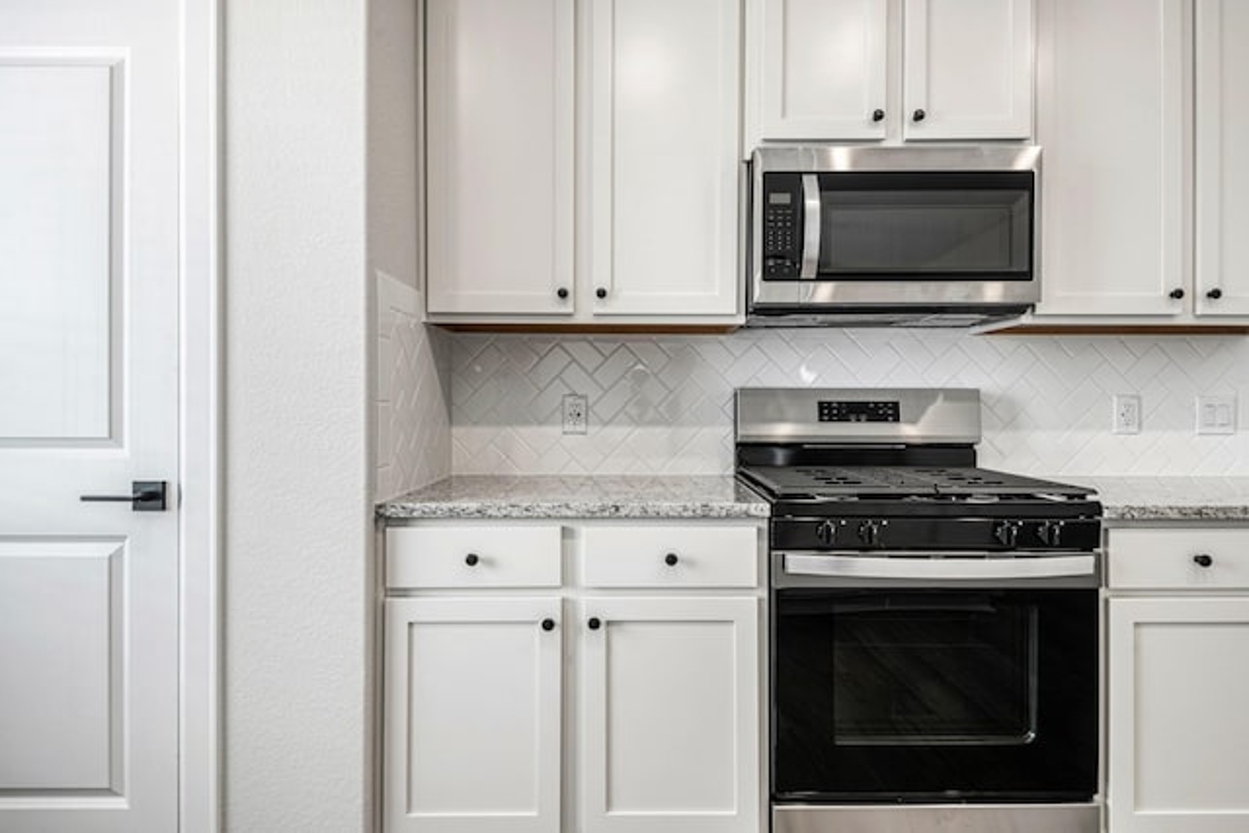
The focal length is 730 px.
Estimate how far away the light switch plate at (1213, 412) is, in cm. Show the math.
Endpoints: (1195, 414), (1236, 414)
Actual size ≈ 12.7 cm
Size in pixels = 1236 − 1195 = 41 px
Depth = focal length × actual size / size in pixels = 730 × 12.7 / 41 = 226.1 cm
